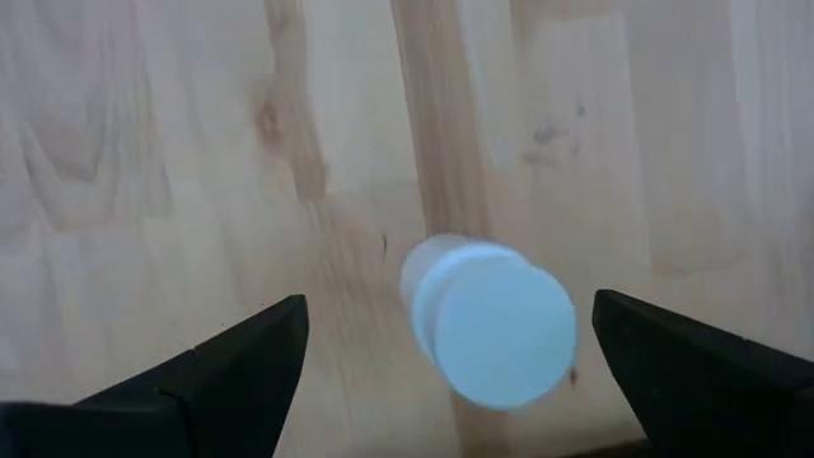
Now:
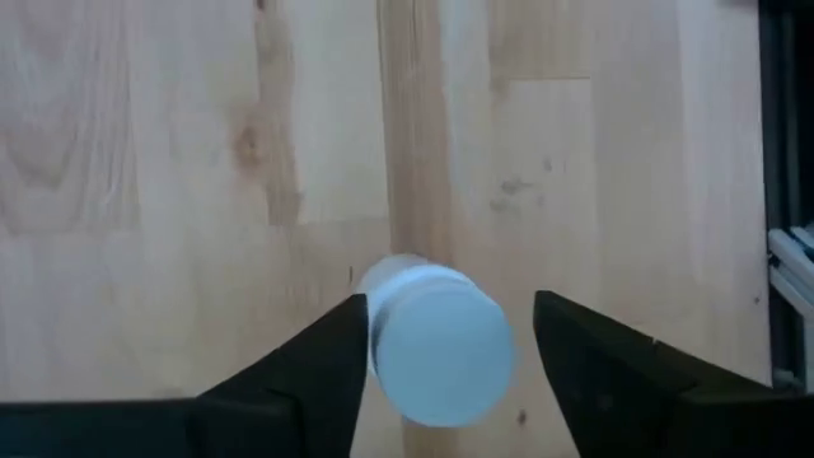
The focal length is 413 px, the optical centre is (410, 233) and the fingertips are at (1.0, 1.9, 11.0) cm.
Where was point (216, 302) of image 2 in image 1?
[255, 279]
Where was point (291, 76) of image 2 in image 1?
[305, 44]
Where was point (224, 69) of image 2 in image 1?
[237, 45]
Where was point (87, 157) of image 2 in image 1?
[116, 148]
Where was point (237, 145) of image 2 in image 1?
[258, 122]
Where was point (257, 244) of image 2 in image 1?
[288, 219]
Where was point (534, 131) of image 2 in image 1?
[565, 74]
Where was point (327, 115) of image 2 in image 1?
[345, 80]
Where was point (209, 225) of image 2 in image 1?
[239, 204]
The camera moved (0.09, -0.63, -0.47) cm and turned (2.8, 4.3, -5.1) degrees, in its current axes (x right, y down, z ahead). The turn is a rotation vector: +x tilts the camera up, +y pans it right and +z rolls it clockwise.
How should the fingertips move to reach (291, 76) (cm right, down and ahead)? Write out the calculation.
In image 1: (305, 44)
Lens distortion: small
Corrected for the turn = (305, 44) rotated by (-2.8, -4.3, 5.1) degrees = (290, 54)
Disparity in y = 54 - 76 = -22 px
Pixels from centre = 54 - 233 = -179 px
Depth = (focal length * move down - pixels from centre * move ahead) / disparity = (413 * (-0.63) - (-179) * (-0.47)) / (-22) = (-260.19 - 84.13) / (-22) = -344.32 / (-22) = 15.7 cm
Right of the camera = (x - centre x) * depth / focal length = (291 - 410) * 15.7 / 413 = -4.5 cm
Down from the camera = (y - centre y) * depth / focal length = (76 - 233) * 15.7 / 413 = -6.0 cm
Offset = (right, down, depth) - fingertips = (-4.5, -6.0, 15.7) - (1.0, 1.9, 11.0) = (-5.5, -7.9, 4.7) cm
Between the fingers? no
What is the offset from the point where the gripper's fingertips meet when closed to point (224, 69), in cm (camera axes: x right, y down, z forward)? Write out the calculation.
In image 1: (237, 45)
Lens distortion: small
Corrected for the turn = (237, 45) rotated by (-2.8, -4.3, 5.1) degrees = (221, 47)
Disparity in y = 47 - 69 = -22 px
Pixels from centre = 47 - 233 = -186 px
Depth = (focal length * move down - pixels from centre * move ahead) / disparity = (413 * (-0.63) - (-186) * (-0.47)) / (-22) = (-260.19 - 87.42) / (-22) = -347.61 / (-22) = 15.8 cm
Right of the camera = (x - centre x) * depth / focal length = (224 - 410) * 15.8 / 413 = -7.1 cm
Down from the camera = (y - centre y) * depth / focal length = (69 - 233) * 15.8 / 413 = -6.3 cm
Offset = (right, down, depth) - fingertips = (-7.1, -6.3, 15.8) - (1.0, 1.9, 11.0) = (-8.1, -8.2, 4.8) cm
Between the fingers? no
